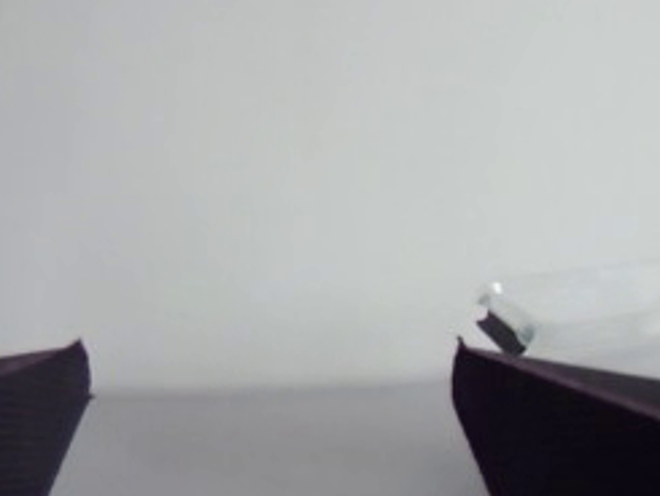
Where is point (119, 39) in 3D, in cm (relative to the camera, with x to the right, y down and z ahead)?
(-28.5, -28.5, 76.6)

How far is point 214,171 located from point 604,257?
0.560 m

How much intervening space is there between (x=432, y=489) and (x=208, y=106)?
0.545 metres

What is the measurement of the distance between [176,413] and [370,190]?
1.256ft

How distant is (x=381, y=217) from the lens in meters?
0.801

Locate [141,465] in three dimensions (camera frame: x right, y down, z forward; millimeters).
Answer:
(-192, 230, 590)

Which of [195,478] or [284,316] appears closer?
[195,478]

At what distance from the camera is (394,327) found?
0.817 metres

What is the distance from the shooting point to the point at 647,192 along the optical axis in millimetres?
808

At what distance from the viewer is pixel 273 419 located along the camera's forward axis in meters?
0.710

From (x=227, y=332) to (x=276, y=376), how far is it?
89mm

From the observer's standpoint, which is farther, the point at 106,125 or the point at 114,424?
the point at 106,125

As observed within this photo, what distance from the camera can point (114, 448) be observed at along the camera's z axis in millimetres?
631

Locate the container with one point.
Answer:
[658, 297]

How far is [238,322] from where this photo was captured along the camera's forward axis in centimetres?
81.0

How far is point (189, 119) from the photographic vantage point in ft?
2.561

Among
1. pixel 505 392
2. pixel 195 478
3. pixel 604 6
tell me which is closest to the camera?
pixel 505 392

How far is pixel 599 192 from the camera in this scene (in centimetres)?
80.6
